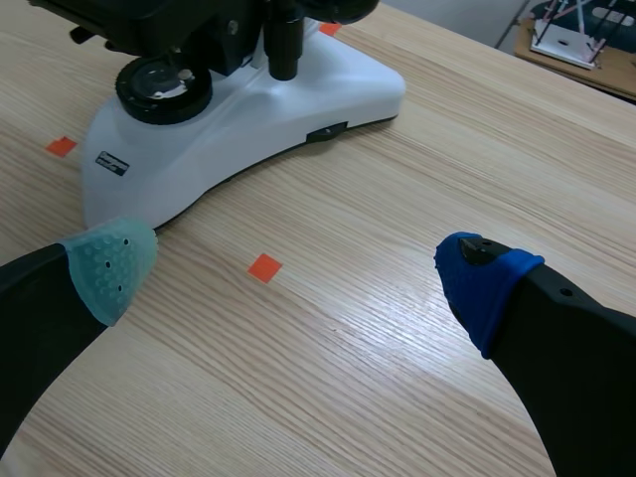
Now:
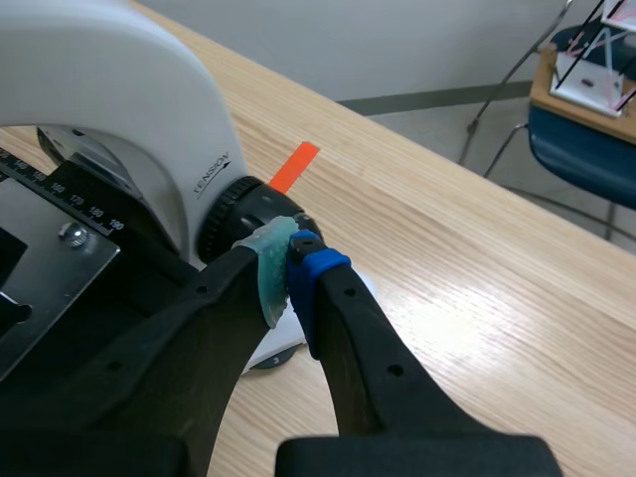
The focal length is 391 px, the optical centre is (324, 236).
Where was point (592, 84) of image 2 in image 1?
[567, 44]
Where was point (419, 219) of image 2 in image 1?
[432, 65]
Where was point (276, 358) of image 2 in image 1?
[327, 129]
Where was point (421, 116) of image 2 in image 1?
hidden
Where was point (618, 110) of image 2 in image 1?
[591, 63]
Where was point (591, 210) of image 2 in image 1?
hidden
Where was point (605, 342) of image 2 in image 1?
[590, 146]
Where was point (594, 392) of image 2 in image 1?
[583, 175]
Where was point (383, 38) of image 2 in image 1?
hidden
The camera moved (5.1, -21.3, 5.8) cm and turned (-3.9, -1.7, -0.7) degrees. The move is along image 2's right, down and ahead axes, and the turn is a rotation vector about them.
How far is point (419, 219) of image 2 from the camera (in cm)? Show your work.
Match in image 1: (432, 65)
Lens distortion: small
With the camera's turn undone = (432, 65) rotated by (3.9, 1.7, 0.7) degrees = (451, 32)
Parallax in y = 32 - 219 = -187 px
Pixels from centre = 32 - 236 = -204 px
Depth = (focal length × move down - pixels from centre × move ahead) / parallax = (391 × (-21.3) - (-204) × 5.8) / (-187) = (-8328.3 - (-1183.2)) / (-187) = -7145.1 / (-187) = 38.2 cm
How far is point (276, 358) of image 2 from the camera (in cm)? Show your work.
Match in image 1: (327, 129)
Lens distortion: small
With the camera's turn undone = (327, 129) rotated by (3.9, 1.7, 0.7) degrees = (340, 100)
Parallax in y = 100 - 358 = -258 px
Pixels from centre = 100 - 236 = -136 px
Depth = (focal length × move down - pixels from centre × move ahead) / parallax = (391 × (-21.3) - (-136) × 5.8) / (-258) = (-8328.3 - (-788.8)) / (-258) = -7539.5 / (-258) = 29.2 cm
